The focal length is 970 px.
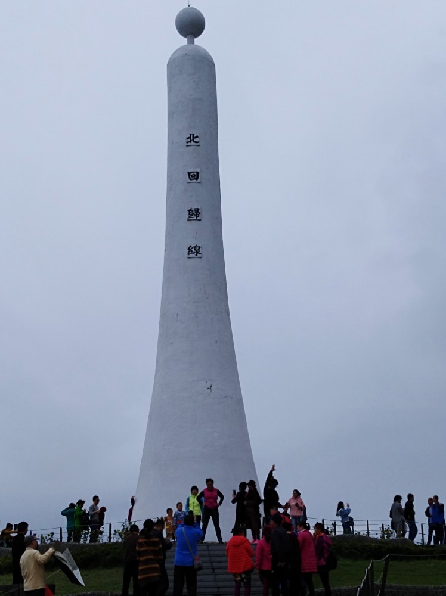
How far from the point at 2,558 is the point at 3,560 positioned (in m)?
0.31

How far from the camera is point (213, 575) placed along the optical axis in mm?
14656

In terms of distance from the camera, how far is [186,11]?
25.2m

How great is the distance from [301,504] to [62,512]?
533 cm

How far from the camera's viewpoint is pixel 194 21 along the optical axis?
2497cm

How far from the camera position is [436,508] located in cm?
1977

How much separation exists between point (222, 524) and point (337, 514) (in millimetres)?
2507

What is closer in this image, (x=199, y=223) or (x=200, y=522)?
(x=200, y=522)

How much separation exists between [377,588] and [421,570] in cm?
405

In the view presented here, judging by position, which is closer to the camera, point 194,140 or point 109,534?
point 109,534

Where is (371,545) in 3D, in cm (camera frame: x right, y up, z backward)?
(278, -464, -1811)

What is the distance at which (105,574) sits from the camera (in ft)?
52.8

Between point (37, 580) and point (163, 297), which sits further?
point (163, 297)

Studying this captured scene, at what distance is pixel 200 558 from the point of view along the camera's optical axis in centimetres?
1558

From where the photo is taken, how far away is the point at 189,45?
24.6 meters

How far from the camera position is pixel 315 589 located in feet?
45.4

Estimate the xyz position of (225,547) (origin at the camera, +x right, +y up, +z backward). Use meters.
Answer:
(0.03, -4.18, -16.19)

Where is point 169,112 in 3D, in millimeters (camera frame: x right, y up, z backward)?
(-1349, 4630, -24141)

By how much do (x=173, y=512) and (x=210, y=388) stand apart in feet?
9.48

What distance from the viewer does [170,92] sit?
24.2 m

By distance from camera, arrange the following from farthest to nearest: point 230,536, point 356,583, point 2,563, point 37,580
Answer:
point 230,536 → point 2,563 → point 356,583 → point 37,580

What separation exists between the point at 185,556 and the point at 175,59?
1558cm

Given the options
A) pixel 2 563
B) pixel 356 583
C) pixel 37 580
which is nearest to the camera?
pixel 37 580
